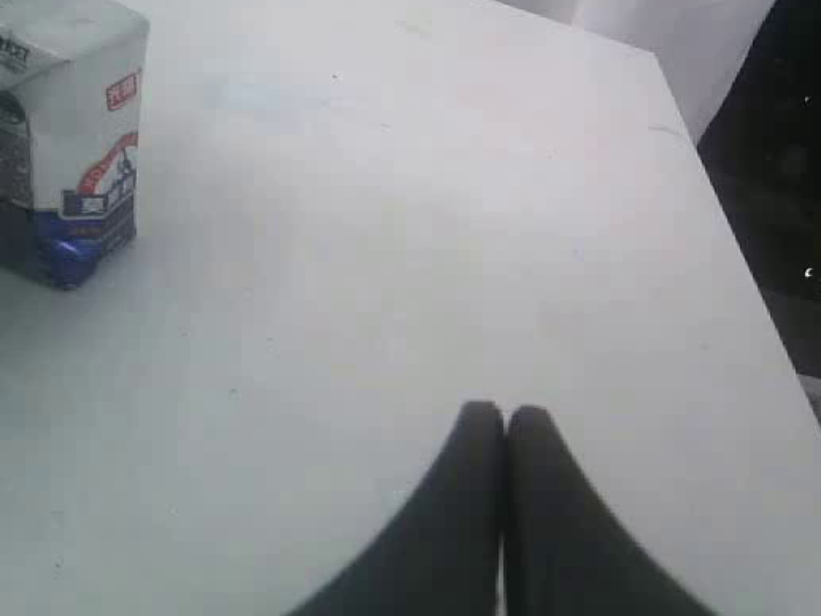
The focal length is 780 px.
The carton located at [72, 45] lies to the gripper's left.
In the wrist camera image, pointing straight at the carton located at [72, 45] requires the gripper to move up.
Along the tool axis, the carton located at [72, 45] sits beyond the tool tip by 6.6 inches.
